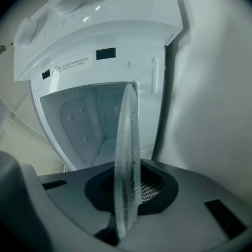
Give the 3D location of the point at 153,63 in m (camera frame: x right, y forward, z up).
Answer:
(0.027, 0.060, 0.065)

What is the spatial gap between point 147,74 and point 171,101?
5.0cm

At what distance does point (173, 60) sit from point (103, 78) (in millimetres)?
91

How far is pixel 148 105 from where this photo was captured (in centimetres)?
8.3

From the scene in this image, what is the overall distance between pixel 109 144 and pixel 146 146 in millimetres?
314

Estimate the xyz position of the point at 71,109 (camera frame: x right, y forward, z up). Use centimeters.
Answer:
(-16.7, 19.9, 5.0)

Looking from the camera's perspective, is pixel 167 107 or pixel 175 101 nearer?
pixel 175 101

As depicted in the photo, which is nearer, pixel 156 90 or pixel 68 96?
pixel 156 90

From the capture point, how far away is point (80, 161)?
0.673ft

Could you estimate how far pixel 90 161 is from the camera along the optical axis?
265 mm

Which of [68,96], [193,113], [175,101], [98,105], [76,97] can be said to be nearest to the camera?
[193,113]

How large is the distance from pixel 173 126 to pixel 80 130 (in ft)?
0.92

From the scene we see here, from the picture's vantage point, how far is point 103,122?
0.39 m

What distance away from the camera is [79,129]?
243mm

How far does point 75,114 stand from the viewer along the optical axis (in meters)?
0.22

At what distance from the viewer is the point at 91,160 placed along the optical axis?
27.7cm

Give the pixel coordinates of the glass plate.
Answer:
[126, 167]

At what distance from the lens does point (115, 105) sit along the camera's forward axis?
1.119 ft
